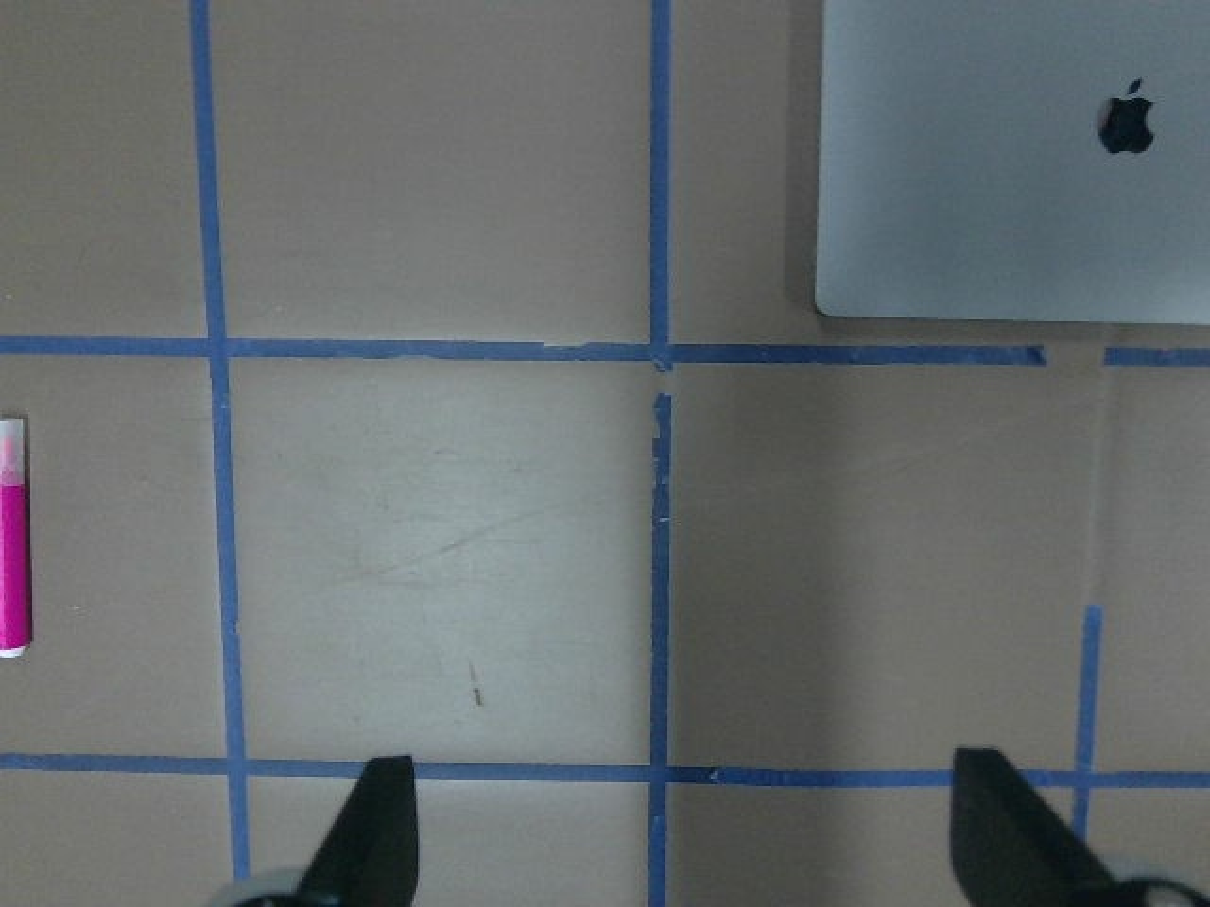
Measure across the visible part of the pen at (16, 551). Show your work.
Physical span ≈ 13.5 cm
Endpoints: (16, 418), (16, 656)
Span in pixels = 656 - 418 = 238 px
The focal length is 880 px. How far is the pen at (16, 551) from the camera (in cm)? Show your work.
Distance = focal length * physical span / span in pixels = 880 * 13.5 / 238 = 49.9 cm
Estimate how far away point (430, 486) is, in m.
0.488
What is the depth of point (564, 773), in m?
0.506
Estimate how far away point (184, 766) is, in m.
0.509
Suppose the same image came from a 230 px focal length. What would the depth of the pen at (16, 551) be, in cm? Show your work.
Distance = focal length * physical span / span in pixels = 230 * 13.5 / 238 = 13.0 cm
